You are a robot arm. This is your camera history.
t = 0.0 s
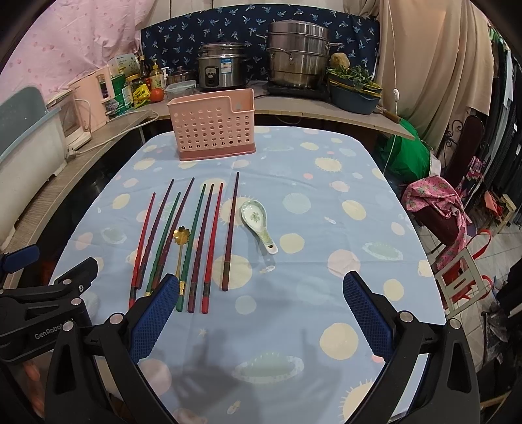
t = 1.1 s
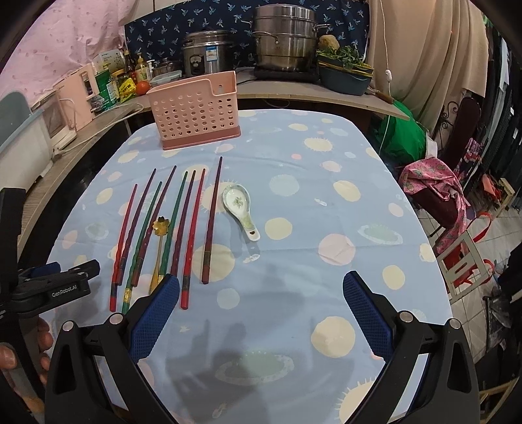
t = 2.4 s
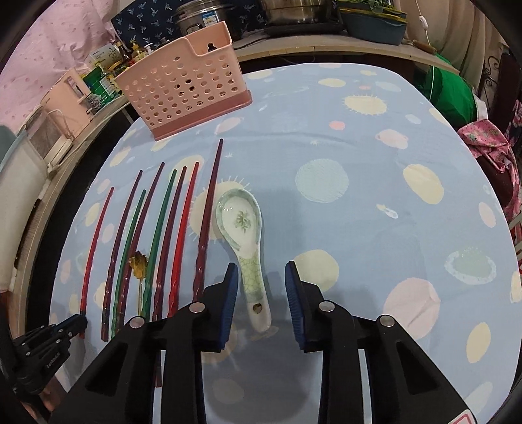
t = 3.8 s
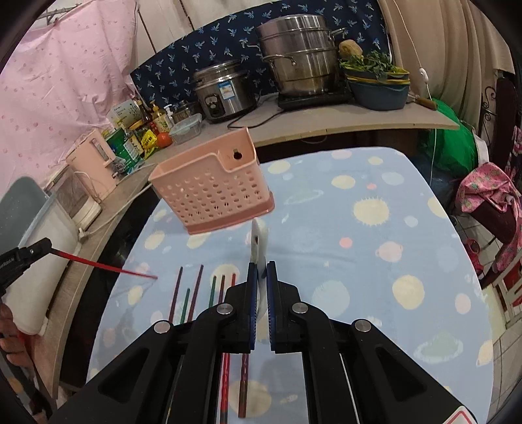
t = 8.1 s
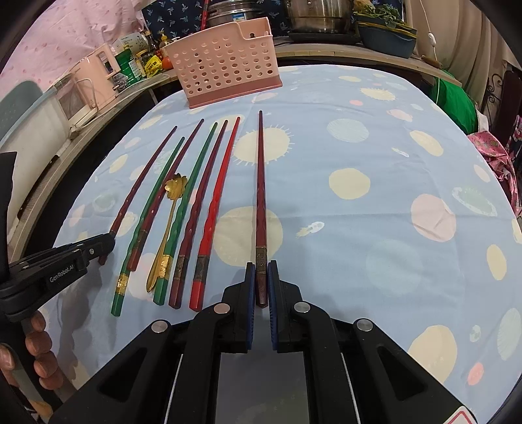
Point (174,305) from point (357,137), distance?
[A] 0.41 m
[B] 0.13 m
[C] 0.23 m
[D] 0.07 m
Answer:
C
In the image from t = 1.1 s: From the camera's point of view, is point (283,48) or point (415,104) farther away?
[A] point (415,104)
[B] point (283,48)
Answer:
A
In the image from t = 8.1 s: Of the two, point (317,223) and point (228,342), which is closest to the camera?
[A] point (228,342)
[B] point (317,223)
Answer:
A
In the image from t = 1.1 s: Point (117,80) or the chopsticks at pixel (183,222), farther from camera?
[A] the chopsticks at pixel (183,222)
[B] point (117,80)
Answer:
B
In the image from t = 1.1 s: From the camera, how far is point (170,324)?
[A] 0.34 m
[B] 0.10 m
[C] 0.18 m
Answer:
C
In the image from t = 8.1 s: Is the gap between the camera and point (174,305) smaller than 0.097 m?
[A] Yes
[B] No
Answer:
B
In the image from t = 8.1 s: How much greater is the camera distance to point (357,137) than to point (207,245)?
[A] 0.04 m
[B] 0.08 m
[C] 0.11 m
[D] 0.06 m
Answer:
A
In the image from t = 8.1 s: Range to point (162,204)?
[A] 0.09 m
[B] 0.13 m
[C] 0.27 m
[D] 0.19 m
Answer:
D
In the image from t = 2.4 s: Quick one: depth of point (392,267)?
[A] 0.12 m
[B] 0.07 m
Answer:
A
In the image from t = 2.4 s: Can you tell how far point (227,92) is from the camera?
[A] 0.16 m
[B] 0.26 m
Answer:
B
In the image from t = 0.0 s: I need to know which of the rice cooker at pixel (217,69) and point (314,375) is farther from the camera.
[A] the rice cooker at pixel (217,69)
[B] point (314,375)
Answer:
A
